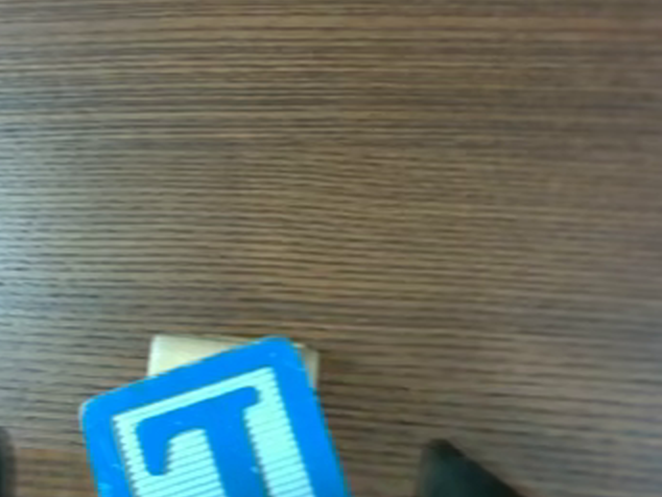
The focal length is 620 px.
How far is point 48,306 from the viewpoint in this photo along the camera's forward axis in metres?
0.167

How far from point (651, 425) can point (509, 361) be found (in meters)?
0.037

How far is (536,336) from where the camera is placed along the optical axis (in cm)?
17.6

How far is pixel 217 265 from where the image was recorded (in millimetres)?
172

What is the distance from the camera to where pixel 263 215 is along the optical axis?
0.575 ft

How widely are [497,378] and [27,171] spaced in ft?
0.472

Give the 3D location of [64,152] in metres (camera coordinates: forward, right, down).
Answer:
(0.174, -0.079, -0.029)

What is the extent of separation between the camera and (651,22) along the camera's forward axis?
0.623ft

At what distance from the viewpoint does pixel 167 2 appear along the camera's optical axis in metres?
0.182

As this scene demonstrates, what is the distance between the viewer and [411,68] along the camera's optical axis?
0.184 meters

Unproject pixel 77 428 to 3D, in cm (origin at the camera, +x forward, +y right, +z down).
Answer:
(16.4, -7.0, 5.0)

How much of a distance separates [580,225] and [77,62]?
0.150 metres

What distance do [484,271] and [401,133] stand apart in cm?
4.4

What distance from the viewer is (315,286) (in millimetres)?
174

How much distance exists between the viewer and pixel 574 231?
180mm

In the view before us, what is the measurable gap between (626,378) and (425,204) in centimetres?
6.7

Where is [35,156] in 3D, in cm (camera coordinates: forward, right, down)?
(17.3, -8.8, -2.8)

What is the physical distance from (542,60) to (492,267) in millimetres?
60
